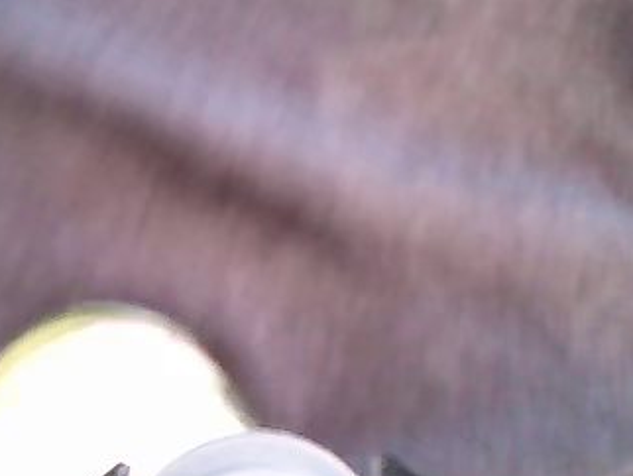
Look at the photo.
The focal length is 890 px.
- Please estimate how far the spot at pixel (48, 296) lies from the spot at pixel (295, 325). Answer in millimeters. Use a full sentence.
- In the real scene, the spot at pixel (48, 296) and the spot at pixel (295, 325) are separated by 64 mm, point to point.
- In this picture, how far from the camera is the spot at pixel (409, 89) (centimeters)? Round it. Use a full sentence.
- The estimated depth of the spot at pixel (409, 89) from the camera is 23 cm.
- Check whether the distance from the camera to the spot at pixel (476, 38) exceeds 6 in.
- yes
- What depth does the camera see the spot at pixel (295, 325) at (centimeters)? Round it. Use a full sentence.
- The estimated depth of the spot at pixel (295, 325) from the camera is 23 cm.
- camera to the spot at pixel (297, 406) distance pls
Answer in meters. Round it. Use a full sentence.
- The estimated depth of the spot at pixel (297, 406) from the camera is 0.24 m.
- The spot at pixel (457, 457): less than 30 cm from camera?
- yes
